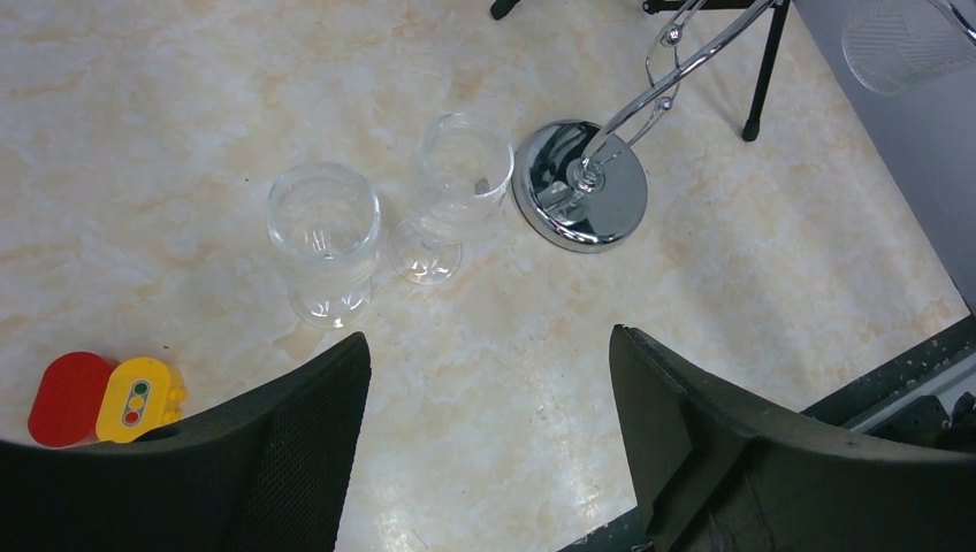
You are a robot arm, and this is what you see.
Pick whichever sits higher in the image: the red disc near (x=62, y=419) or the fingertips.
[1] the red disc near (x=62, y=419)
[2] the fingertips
[2]
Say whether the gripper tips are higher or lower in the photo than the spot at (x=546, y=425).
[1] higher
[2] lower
[1]
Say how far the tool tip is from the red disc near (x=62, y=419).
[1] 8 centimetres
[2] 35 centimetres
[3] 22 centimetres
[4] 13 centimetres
[2]
